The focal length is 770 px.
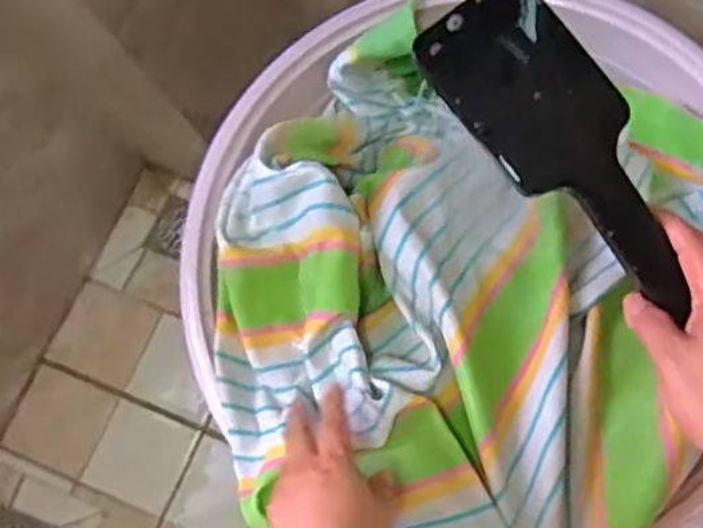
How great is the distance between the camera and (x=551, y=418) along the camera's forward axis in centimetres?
57.5

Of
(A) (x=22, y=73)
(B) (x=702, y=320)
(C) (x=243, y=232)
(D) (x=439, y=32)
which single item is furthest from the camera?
(A) (x=22, y=73)

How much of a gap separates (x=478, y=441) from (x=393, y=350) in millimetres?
111

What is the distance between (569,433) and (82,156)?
912 mm

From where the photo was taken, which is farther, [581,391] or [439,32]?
[581,391]

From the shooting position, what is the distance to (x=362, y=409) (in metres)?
0.61

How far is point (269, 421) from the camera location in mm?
647

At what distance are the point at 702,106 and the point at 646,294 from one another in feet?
1.04

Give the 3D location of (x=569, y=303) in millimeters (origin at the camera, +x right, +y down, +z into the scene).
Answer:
(184, 33, 627)

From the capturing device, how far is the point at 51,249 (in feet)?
4.15

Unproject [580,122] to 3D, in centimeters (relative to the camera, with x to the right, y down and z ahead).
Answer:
(12.7, -7.8, 41.2)

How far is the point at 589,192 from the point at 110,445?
1060 millimetres

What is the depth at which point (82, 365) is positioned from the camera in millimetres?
1369

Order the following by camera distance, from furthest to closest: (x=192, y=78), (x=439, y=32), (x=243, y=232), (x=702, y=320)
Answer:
(x=192, y=78), (x=243, y=232), (x=439, y=32), (x=702, y=320)

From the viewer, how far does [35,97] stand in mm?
1115

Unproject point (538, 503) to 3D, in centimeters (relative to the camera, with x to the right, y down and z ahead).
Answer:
(13.8, 17.6, 54.6)

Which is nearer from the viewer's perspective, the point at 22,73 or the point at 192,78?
the point at 192,78

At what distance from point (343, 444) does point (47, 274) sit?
90.2cm

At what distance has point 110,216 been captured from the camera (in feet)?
4.53

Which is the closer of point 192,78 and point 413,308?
point 413,308

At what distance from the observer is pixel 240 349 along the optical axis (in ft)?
2.19

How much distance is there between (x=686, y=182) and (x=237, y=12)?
0.58 metres

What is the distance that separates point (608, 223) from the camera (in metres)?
0.42
